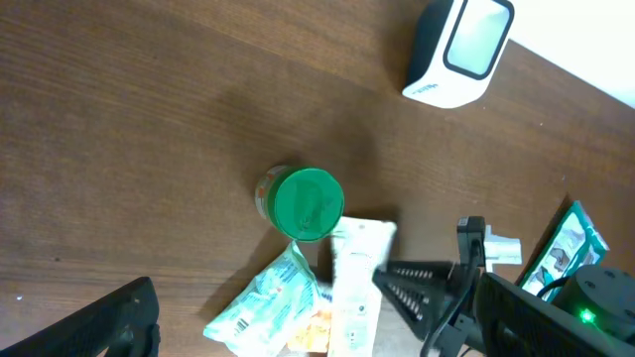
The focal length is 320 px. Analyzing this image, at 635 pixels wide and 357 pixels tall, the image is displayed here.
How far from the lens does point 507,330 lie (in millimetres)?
79

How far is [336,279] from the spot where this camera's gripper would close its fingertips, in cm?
28.4

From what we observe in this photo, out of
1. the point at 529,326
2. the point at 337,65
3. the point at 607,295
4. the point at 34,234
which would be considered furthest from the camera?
the point at 337,65

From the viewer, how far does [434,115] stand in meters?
0.442

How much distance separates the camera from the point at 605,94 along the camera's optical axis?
589 mm

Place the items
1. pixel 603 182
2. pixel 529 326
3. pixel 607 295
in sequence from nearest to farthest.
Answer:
pixel 529 326 < pixel 607 295 < pixel 603 182

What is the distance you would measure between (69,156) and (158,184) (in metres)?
0.077

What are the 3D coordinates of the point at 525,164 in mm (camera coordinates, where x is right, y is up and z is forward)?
(335, 24, 517)

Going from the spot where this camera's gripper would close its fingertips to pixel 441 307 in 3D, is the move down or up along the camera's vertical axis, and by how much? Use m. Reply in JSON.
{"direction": "down", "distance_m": 0.090}

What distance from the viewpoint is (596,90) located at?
1.896 ft

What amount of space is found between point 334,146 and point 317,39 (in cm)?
12.6

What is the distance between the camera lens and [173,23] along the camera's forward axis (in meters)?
0.316

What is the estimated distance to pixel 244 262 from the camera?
1.156ft

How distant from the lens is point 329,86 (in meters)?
0.382

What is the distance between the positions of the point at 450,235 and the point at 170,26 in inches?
17.14

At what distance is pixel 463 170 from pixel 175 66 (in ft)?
1.300

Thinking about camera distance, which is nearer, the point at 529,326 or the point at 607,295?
the point at 529,326

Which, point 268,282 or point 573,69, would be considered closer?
point 268,282

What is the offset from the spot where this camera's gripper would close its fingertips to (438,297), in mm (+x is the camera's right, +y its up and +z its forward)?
(117, -81, 216)

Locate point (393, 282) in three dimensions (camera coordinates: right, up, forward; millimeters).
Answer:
(82, -112, 351)

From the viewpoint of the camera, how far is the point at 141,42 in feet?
1.005

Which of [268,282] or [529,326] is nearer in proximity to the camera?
[529,326]

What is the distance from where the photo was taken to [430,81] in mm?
373

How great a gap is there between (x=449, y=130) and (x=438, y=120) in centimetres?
2.5

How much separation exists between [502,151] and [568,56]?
0.596 ft

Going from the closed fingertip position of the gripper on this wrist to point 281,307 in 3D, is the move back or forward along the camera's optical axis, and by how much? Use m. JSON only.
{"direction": "forward", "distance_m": 0.236}

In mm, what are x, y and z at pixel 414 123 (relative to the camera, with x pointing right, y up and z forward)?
(128, 74, 430)
